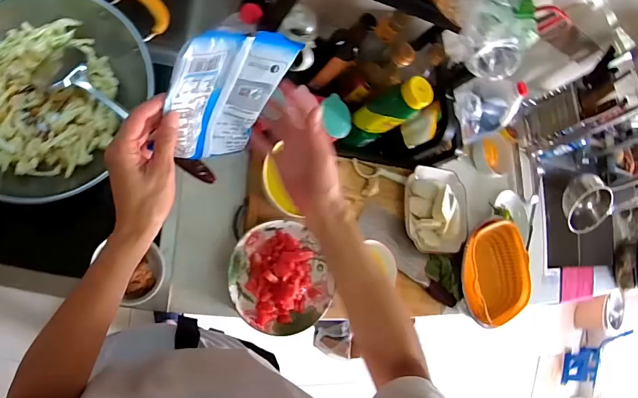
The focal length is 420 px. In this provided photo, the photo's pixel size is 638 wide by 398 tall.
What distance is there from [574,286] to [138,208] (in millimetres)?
1488

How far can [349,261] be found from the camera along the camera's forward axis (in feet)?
1.570

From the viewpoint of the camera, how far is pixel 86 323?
0.339 meters

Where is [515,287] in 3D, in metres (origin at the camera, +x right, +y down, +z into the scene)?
(0.541, 0.241, 1.033)

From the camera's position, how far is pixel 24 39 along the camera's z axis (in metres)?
0.515

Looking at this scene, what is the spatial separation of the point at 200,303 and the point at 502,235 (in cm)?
75.2

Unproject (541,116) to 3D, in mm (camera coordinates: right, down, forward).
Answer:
(670, -213, 1104)

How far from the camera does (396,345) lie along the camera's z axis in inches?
18.20

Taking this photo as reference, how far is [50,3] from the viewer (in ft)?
1.824

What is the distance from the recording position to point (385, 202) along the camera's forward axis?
35.34 inches

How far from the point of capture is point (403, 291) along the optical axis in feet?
2.930

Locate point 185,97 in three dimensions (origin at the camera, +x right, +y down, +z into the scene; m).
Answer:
(-0.122, -0.094, 0.367)

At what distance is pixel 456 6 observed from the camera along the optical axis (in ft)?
1.793

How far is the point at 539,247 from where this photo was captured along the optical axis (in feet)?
3.938
